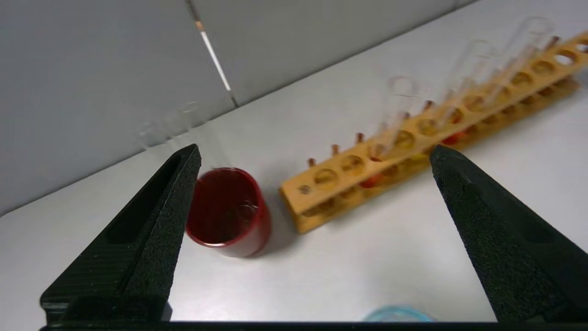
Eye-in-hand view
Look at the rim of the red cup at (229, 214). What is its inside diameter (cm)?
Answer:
7.4cm
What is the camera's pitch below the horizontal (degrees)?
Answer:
62°
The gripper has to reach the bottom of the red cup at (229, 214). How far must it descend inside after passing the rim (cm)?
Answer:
8.4cm
